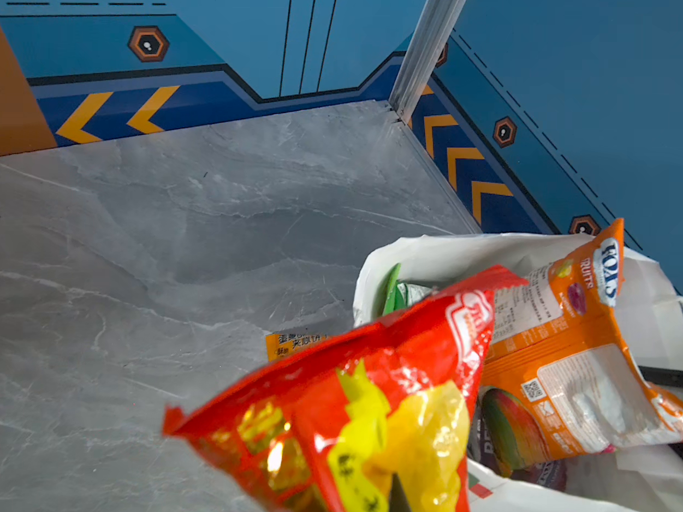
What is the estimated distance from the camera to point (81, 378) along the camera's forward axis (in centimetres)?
37.9

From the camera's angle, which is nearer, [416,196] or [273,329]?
[273,329]

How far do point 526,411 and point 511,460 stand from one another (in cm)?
4.2

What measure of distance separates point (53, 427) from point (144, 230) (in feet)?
0.725

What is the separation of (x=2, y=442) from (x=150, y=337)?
0.142 m

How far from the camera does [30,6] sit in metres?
0.405

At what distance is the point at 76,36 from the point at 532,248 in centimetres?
52.5

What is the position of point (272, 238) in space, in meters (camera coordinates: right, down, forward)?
(-0.096, -0.022, 0.519)

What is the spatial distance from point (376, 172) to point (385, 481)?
59.8 centimetres

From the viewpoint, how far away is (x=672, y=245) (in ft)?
1.482

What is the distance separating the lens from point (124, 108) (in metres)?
0.530

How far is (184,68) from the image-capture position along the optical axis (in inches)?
20.87

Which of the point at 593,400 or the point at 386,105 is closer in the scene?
the point at 593,400

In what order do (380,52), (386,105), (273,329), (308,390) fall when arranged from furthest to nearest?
(386,105) → (380,52) → (273,329) → (308,390)

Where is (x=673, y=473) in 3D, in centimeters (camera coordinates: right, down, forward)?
(19.0, 11.6, 19.4)

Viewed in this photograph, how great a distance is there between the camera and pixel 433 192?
2.132ft

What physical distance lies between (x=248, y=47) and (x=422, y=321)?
1.885ft

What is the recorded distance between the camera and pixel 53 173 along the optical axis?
0.485 m

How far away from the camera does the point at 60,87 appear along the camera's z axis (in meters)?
0.473

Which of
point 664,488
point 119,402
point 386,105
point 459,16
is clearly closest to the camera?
point 664,488

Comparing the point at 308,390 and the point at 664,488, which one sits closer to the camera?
the point at 308,390

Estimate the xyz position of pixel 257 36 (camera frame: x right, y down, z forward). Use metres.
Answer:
(-0.118, -0.291, 0.546)

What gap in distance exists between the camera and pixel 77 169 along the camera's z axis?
496 millimetres
